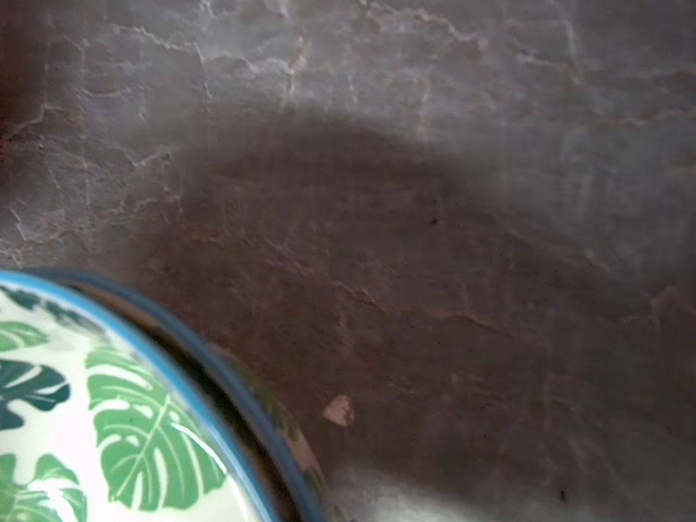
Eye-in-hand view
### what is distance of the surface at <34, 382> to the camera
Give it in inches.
About 4.4 inches.

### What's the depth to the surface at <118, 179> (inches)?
About 6.0 inches.

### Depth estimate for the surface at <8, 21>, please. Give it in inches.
About 6.4 inches.

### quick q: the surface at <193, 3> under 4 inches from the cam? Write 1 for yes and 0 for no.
0

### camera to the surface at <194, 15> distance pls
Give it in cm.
About 14.9 centimetres.

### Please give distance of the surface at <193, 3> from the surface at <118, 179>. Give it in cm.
About 5.5 centimetres.

